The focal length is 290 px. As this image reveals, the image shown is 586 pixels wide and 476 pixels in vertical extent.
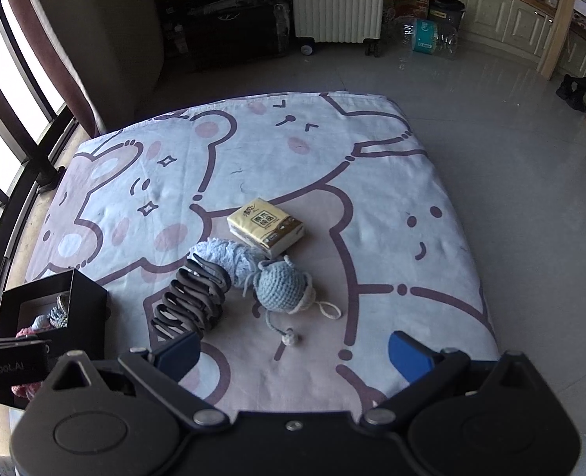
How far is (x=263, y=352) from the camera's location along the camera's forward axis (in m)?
0.277

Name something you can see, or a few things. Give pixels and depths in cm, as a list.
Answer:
- clip [191,299]: 26.9 cm

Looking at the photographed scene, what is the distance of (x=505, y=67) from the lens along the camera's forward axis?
1.091 m

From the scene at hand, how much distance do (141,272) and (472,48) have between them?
6.279 feet

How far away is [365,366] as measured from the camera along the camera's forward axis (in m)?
0.263

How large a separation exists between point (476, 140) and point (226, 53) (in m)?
0.916

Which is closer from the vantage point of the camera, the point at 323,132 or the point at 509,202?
the point at 323,132

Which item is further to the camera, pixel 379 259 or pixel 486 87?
pixel 486 87

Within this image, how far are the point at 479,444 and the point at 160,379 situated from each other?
0.255 feet

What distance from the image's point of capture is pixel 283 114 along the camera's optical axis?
0.483 m

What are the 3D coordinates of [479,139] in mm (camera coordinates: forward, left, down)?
(713, -558, -309)

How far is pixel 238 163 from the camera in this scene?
42.3cm

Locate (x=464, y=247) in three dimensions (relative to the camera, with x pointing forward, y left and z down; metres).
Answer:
(0.337, -0.225, 0.008)

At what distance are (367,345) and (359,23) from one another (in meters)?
1.141

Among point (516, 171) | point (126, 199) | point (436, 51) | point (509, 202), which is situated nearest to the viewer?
point (126, 199)

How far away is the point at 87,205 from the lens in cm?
42.0

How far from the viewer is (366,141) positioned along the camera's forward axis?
43.5cm

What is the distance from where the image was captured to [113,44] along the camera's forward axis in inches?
22.07
